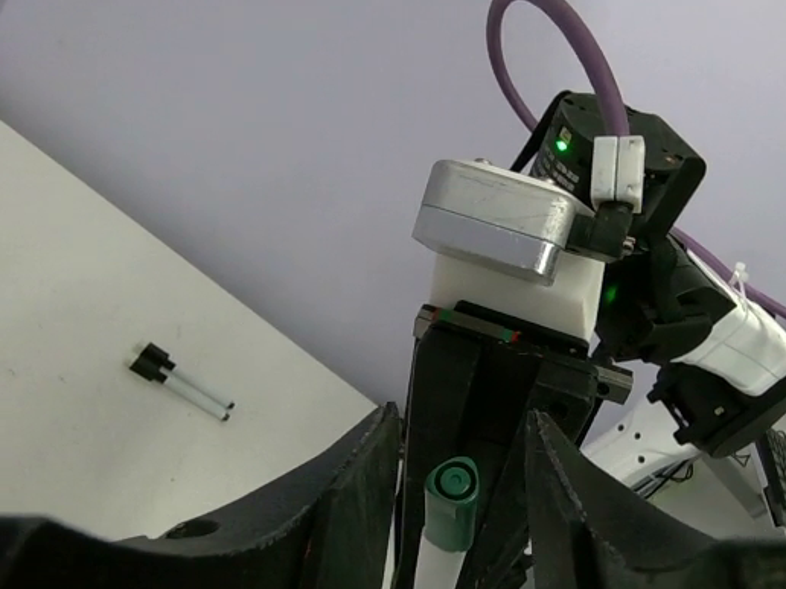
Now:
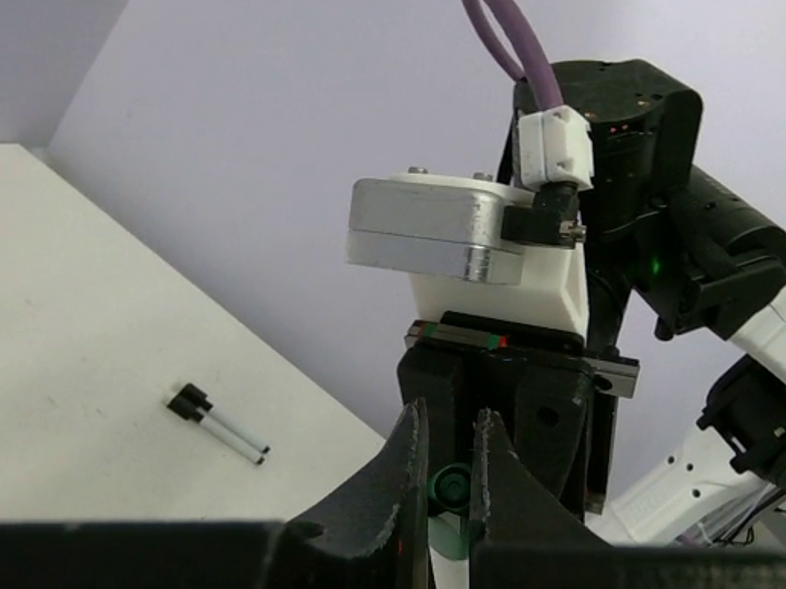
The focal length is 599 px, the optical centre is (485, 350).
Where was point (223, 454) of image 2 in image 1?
[187, 412]
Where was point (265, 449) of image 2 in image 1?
[230, 405]
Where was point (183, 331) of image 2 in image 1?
[139, 284]
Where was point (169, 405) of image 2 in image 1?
[132, 367]
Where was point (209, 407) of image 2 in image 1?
[172, 366]
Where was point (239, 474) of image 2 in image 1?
[205, 431]
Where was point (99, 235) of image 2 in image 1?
[42, 181]
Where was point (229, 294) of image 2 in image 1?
[184, 239]
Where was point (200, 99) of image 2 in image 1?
[139, 31]
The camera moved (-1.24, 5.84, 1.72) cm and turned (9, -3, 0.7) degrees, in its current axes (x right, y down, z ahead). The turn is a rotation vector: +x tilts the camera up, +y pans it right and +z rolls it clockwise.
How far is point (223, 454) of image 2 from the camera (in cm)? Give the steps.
Match in image 1: (187, 412)
Lens distortion: small
Corrected for the turn = (187, 412) rotated by (-9, 3, -0.7) degrees = (219, 510)
Disparity in y = 510 - 454 = 56 px
Pixels from centre = 510 - 350 = 160 px
Depth = (focal length · move down - pixels from centre · move ahead) / disparity = (599 · 5.84 - 160 · 1.72) / 56 = (3498.16 - 275.2) / 56 = 3222.96 / 56 = 57.6 cm
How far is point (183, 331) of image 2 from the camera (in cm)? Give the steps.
Match in image 1: (139, 284)
Lens distortion: small
Corrected for the turn = (139, 284) rotated by (-9, 3, -0.7) degrees = (181, 383)
Disparity in y = 383 - 331 = 52 px
Pixels from centre = 383 - 350 = 33 px
Depth = (focal length · move down - pixels from centre · move ahead) / disparity = (599 · 5.84 - 33 · 1.72) / 52 = (3498.16 - 56.76) / 52 = 3441.4 / 52 = 66.2 cm
